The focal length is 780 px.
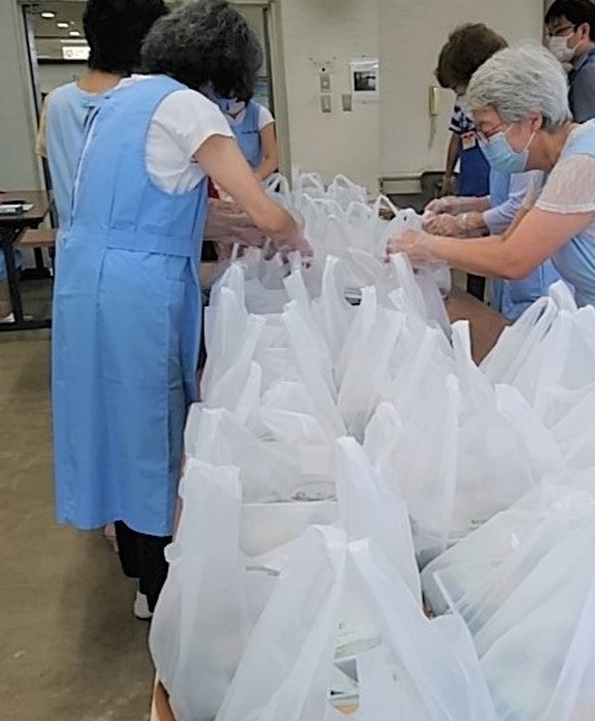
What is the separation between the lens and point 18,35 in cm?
541

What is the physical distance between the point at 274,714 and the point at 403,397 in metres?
0.57

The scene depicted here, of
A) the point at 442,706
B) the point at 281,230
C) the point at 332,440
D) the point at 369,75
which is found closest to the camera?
the point at 442,706

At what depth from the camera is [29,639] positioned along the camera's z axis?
216 centimetres

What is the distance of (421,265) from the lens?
1751 millimetres

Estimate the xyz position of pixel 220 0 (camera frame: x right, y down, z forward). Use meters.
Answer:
(-0.16, -0.74, 1.58)

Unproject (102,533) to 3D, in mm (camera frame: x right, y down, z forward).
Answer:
(-645, 572, 2655)

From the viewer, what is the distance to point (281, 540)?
902 mm

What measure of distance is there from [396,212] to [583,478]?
1.51m

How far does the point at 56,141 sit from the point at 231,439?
1.59m

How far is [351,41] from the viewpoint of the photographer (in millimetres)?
5299

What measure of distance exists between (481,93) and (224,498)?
1.10 metres

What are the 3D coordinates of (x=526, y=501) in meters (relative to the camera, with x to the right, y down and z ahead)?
(0.25, 0.15, 0.83)

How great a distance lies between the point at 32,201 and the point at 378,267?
3698 millimetres

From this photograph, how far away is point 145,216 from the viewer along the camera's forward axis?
1.58m

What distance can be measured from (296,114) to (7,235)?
2094 mm

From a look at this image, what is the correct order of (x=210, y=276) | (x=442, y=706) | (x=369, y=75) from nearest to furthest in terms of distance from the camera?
(x=442, y=706) → (x=210, y=276) → (x=369, y=75)

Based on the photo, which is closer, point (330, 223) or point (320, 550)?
point (320, 550)

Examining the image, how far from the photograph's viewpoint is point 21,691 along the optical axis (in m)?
1.97

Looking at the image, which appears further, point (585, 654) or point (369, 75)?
point (369, 75)

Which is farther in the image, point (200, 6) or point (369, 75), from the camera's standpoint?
point (369, 75)

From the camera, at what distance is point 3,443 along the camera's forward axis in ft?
11.0

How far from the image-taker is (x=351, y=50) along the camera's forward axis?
531 cm
